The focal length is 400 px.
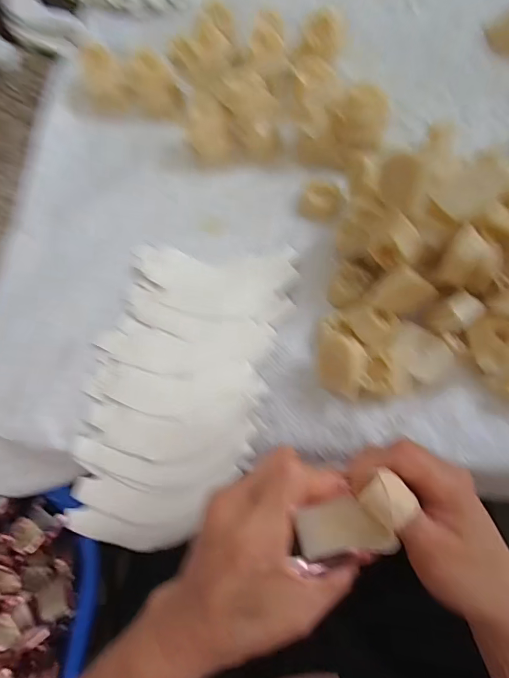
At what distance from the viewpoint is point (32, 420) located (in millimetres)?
316

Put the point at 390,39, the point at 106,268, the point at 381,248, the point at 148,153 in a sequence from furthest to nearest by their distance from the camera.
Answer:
the point at 390,39 → the point at 148,153 → the point at 106,268 → the point at 381,248

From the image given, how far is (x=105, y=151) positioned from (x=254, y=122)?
154mm

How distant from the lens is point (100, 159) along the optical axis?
1.333 ft

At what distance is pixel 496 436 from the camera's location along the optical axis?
313 mm

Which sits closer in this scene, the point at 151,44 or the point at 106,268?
the point at 106,268

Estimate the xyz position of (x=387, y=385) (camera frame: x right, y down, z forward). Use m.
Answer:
(0.100, 0.035, 0.305)

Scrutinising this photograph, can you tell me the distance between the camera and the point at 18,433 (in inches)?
12.38

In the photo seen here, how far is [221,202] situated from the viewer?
39.0 cm

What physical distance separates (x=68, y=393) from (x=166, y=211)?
0.621 feet

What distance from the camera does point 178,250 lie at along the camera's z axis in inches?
14.59

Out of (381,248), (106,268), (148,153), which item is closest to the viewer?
(381,248)

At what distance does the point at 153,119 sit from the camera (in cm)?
41.3

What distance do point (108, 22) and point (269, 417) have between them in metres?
0.499

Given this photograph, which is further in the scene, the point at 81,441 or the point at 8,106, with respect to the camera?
the point at 8,106

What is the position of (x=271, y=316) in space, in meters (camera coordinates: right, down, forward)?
(0.014, -0.019, 0.341)

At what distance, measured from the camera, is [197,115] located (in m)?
0.380

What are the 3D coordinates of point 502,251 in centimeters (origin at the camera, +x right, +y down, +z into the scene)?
(18.6, -6.6, 30.4)

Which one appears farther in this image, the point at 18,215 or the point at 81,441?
the point at 18,215

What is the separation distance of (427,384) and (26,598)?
45.1cm

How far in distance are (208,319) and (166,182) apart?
15.7 centimetres

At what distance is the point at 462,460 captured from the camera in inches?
12.09

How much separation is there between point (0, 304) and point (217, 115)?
26.0 cm
